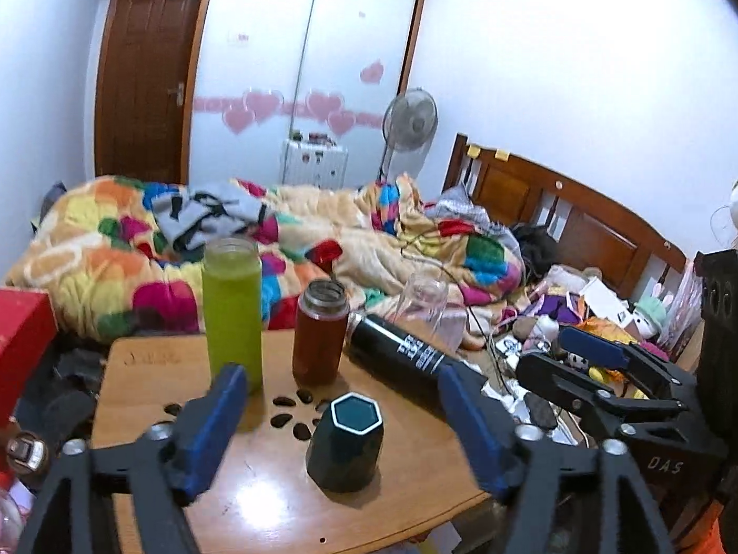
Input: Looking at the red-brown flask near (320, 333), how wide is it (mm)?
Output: 58 mm or so.
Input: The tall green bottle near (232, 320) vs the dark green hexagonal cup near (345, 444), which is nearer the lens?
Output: Looks like the dark green hexagonal cup.
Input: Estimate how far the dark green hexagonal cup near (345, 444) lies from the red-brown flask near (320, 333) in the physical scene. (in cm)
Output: Approximately 13.9 cm.
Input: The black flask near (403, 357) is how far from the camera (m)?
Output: Depth: 0.400 m.
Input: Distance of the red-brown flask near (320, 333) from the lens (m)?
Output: 0.358 m.
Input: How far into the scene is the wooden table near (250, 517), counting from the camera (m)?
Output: About 0.231 m from the camera.
